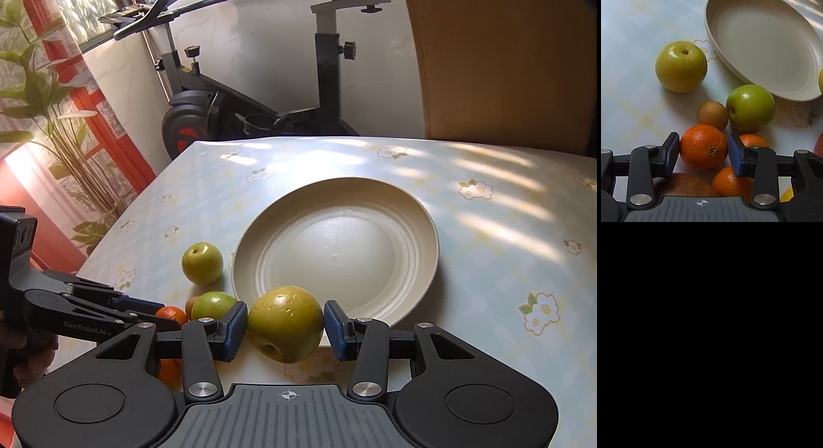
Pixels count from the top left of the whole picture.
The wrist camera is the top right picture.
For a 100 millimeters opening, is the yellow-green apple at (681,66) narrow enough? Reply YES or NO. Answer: YES.
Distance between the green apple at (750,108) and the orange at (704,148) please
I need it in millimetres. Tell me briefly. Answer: ~56 millimeters
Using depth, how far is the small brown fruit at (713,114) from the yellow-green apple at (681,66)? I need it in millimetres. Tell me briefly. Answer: It comes to 49 millimeters.
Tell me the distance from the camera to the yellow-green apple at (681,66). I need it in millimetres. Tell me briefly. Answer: Around 174 millimeters.
